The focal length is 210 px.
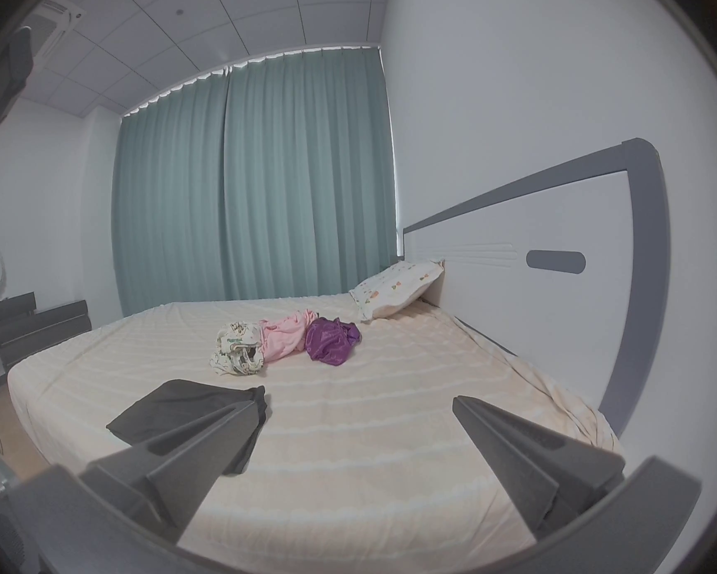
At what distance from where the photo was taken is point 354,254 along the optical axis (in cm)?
191.4

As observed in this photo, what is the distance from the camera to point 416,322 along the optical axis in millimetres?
858

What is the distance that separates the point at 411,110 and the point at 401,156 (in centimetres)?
38.9

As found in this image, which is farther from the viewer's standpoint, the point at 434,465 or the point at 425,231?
the point at 425,231

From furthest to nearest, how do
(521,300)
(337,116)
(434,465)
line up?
(337,116) → (521,300) → (434,465)

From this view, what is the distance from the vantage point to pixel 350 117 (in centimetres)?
168.9

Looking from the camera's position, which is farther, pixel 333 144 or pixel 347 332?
pixel 333 144

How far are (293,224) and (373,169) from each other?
0.870 meters

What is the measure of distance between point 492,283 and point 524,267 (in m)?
0.142

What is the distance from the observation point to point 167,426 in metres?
0.249

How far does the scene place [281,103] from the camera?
5.314ft

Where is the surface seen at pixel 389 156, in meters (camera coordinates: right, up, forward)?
(0.285, 1.174, 1.766)

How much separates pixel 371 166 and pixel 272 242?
1.124 m

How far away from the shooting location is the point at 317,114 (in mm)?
1664

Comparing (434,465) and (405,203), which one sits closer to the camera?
(434,465)

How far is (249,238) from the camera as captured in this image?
1804mm

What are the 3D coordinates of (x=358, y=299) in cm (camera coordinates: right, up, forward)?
(-0.1, -7.2, 121.7)

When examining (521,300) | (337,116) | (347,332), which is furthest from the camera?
(337,116)

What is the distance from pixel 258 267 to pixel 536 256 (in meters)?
1.972

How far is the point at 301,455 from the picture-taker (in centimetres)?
26.6

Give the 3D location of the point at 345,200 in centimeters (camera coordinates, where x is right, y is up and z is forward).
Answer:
(-10.7, 76.6, 182.4)

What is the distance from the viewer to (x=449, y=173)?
2.568ft

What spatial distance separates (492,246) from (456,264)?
0.764 feet
